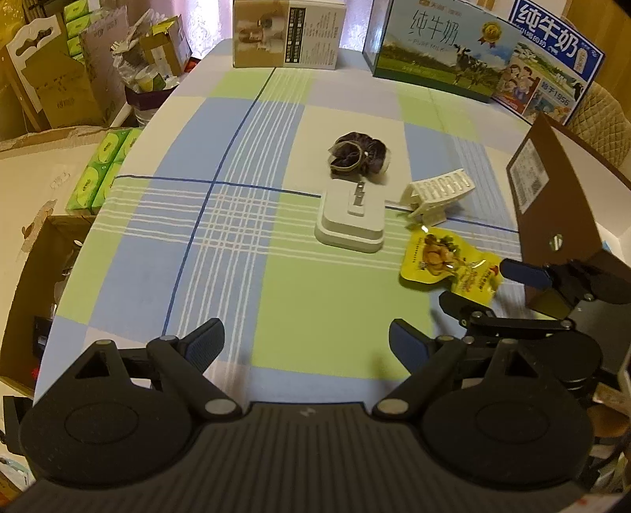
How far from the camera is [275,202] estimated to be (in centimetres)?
29.0

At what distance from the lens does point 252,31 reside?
37.9 centimetres

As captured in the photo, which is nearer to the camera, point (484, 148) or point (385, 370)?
point (385, 370)

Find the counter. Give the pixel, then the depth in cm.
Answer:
(276, 308), 23.3 cm

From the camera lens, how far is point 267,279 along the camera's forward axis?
9.66 inches

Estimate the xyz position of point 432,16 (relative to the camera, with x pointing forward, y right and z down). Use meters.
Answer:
(0.347, 0.213, -0.399)

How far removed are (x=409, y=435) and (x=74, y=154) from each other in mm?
1058

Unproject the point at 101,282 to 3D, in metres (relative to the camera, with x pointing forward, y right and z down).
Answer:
(0.223, -0.190, 0.028)

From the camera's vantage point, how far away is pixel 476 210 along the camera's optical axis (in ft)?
1.044

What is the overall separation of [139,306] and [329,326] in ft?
0.528

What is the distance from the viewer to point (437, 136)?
15.33 inches

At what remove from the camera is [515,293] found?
0.262 metres

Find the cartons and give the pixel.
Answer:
(446, 51)

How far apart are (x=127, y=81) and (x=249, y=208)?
35.24 inches

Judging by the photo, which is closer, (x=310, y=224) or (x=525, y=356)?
(x=525, y=356)

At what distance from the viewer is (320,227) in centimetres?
26.3

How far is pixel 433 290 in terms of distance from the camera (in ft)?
0.837

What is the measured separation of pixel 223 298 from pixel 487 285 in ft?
0.799

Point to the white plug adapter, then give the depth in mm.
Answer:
(351, 221), 255 mm

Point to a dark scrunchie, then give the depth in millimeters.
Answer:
[357,158], 284 millimeters

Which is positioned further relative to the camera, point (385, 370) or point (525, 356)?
point (385, 370)
